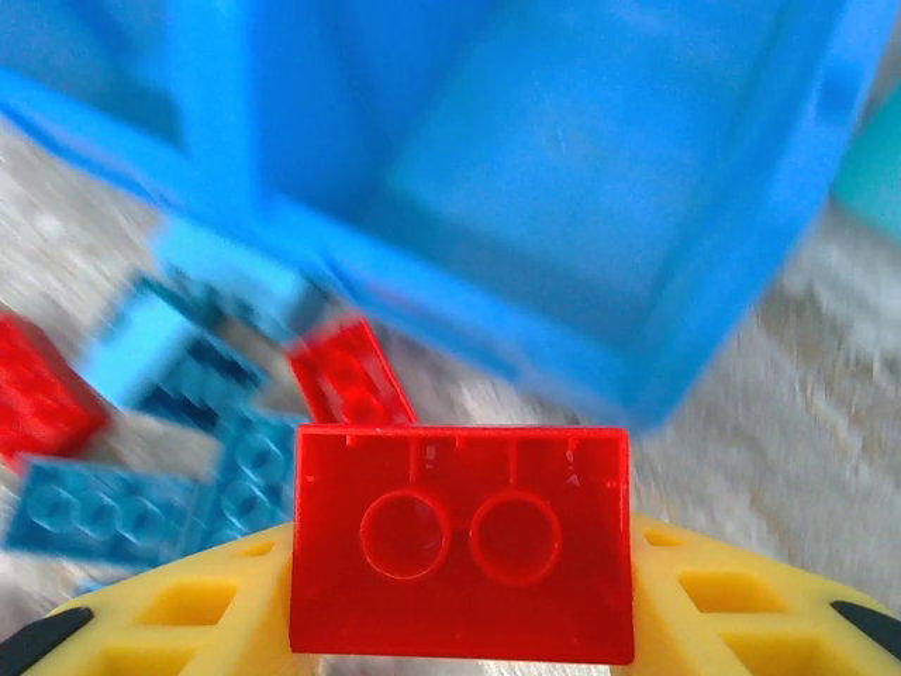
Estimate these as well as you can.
With a depth crop keeping only points closer than some threshold, which of the red lego at [448, 541] or the light blue lego at [255, 289] could be kept while the other is removed?
Answer:
the red lego
Dragging both straight at the camera, does the red lego at [448, 541] reach it after the light blue lego at [255, 289]?
Answer:
no
From the camera's view, which side of the red lego at [448, 541] should I push, right or left, to slide it toward the light blue lego at [255, 289]?
Answer:
right
Suppose the light blue lego at [255, 289] and the red lego at [448, 541] trade spots. Would the light blue lego at [255, 289] then be the one farther left in the image?
Answer:
no
